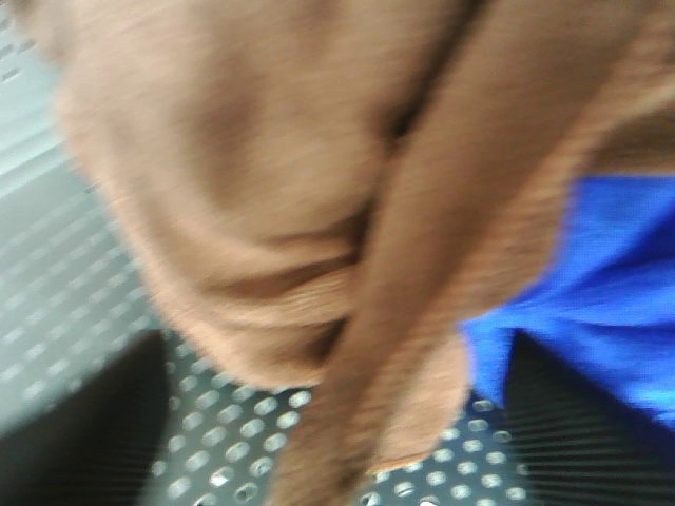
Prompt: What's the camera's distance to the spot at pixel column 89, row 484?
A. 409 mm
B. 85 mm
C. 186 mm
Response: B

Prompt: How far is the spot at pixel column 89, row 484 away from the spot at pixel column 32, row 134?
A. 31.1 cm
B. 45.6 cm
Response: A

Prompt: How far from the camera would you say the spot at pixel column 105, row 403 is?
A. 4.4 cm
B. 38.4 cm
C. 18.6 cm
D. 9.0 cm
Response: D

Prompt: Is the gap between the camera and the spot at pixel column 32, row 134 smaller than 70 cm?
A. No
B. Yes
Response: B

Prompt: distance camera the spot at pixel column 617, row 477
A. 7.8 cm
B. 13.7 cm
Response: A

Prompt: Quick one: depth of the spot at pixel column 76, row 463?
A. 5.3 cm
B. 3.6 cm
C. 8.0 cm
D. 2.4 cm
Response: C

